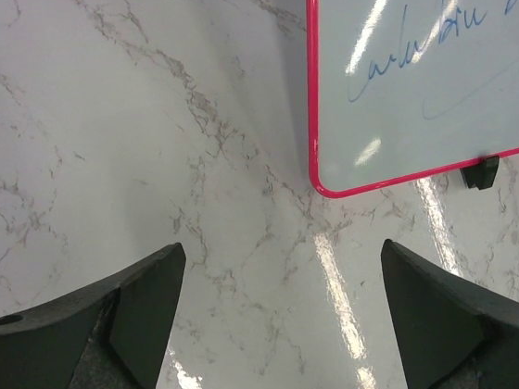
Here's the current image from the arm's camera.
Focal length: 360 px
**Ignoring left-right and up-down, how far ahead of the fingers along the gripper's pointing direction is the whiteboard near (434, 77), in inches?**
5.7

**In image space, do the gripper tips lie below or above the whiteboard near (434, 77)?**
below

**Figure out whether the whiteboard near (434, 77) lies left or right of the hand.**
right

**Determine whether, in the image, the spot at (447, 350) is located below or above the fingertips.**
below

